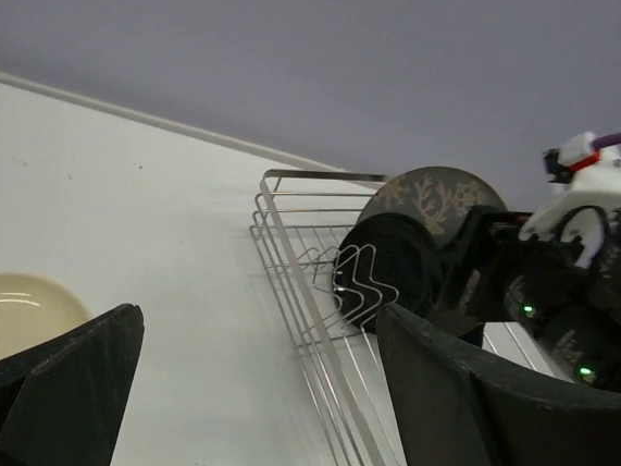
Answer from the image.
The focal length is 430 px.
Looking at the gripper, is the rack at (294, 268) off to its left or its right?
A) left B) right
B
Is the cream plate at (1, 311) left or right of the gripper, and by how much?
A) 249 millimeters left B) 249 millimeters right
A
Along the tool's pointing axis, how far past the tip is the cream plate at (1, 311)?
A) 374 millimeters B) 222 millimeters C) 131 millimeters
C
